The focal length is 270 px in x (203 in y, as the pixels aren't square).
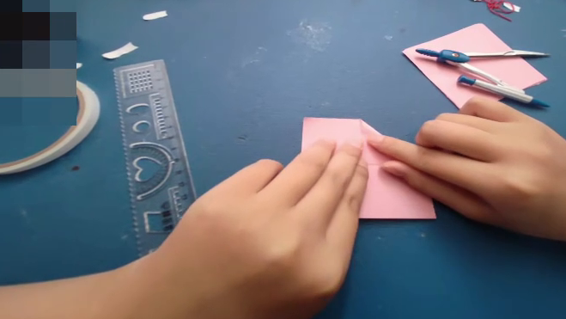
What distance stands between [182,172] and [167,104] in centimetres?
6.4

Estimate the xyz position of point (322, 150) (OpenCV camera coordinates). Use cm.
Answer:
(2.2, -0.6, 15.3)

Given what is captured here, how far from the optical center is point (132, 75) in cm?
20.3

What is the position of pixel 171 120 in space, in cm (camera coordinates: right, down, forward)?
(-7.4, -3.6, 19.5)

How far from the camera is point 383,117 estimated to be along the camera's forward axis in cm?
17.7

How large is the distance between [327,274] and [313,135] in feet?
0.33

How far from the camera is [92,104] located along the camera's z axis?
196 millimetres

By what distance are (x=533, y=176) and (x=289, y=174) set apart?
107 mm

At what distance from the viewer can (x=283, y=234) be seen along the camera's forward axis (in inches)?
4.42

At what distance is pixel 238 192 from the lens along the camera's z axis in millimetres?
127

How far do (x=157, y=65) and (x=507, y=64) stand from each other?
0.27 m

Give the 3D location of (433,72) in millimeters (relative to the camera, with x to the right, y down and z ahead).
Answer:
(113, -83, 174)

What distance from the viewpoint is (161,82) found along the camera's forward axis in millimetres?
200

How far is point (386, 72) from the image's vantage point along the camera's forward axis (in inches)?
7.07

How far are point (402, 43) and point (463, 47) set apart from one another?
1.87 inches

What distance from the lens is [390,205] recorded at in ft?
0.56

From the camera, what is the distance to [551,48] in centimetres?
16.4

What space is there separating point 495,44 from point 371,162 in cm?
16.4
